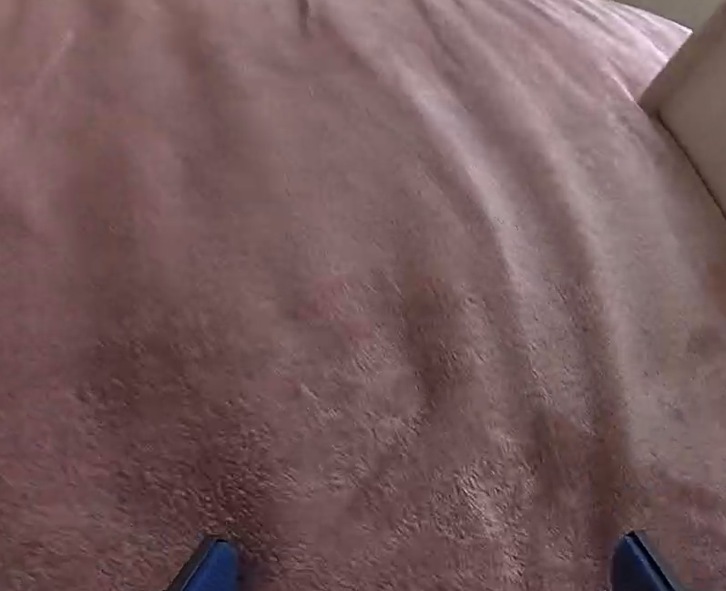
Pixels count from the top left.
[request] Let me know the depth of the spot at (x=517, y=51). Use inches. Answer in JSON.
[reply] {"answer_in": 10.4}
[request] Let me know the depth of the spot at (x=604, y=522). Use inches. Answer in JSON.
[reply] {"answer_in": 5.6}
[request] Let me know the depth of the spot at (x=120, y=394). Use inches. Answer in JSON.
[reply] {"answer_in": 4.8}
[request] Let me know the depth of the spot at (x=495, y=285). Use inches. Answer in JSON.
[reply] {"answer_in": 6.9}
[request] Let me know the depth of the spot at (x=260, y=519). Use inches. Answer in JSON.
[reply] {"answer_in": 4.6}
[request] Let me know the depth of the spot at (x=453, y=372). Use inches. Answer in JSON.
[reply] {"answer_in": 6.0}
